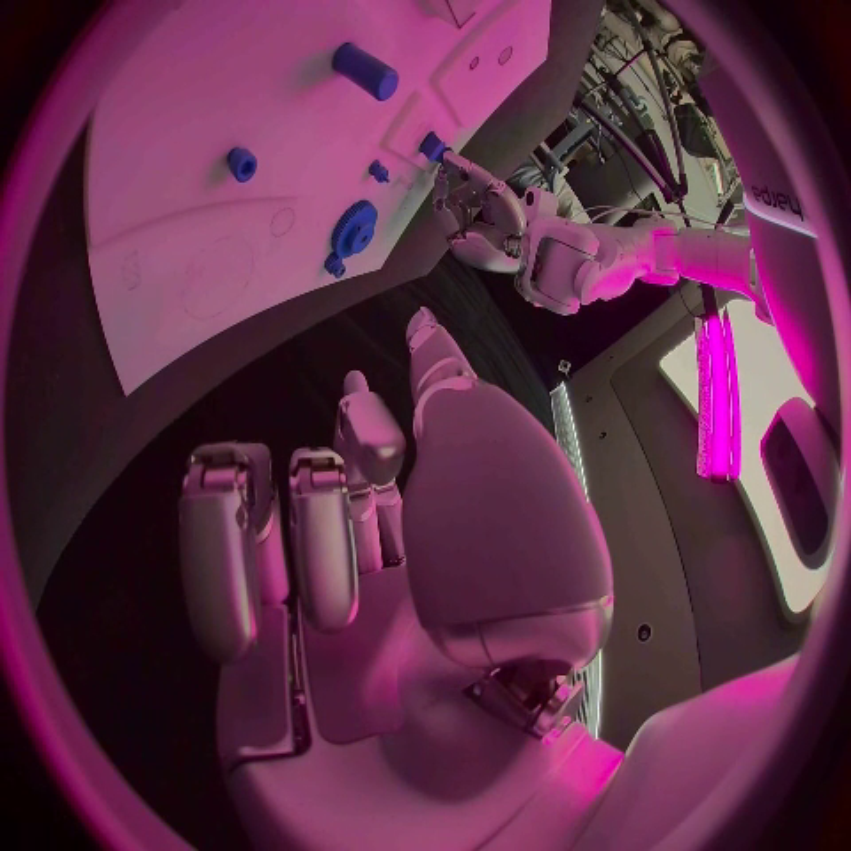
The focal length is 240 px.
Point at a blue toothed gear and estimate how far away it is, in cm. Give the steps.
Location: (355, 229)
Opposite edges: (328, 271), (371, 206)
Apparent span = √((371 - 328)² + (271 - 206)²) = 78 px
Actual span ≈ 7.7 cm
Distance = focal length × actual span / apparent span = 240 × 7.7 / 78 = 23.7 cm
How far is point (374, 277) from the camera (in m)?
0.419
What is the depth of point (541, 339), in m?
2.353
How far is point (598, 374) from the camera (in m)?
2.059
